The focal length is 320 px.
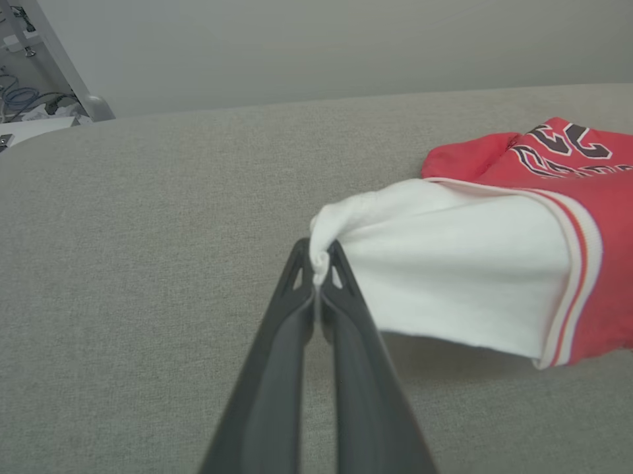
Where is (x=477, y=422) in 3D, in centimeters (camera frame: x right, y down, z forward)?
(10.8, 12.5, 22.1)

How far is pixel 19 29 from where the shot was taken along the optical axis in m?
1.111

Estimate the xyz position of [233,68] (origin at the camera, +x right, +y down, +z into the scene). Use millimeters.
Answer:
(-155, -316, 580)

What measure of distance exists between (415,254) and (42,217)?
0.358m

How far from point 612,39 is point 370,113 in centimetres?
57.4

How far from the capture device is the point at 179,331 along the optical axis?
0.241 m

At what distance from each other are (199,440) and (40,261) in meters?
0.213

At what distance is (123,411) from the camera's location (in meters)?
0.214

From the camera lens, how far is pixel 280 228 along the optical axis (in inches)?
11.44

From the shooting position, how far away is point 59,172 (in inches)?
13.26

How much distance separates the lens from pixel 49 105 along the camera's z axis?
2.947 feet

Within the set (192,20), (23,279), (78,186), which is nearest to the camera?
(23,279)

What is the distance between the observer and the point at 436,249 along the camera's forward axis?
0.384 ft

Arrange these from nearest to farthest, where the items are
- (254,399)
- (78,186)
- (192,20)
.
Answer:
(254,399)
(78,186)
(192,20)

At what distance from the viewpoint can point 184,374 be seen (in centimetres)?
22.7

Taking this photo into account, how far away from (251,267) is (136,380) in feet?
0.378

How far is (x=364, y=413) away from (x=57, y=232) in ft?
1.132

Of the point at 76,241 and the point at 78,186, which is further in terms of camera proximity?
the point at 78,186

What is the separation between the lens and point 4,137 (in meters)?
0.652

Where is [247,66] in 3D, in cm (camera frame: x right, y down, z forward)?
(-12.8, -31.8, 58.0)

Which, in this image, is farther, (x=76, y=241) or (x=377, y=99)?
(x=377, y=99)

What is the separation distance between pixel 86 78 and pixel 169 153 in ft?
1.346

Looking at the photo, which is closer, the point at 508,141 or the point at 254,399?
the point at 254,399
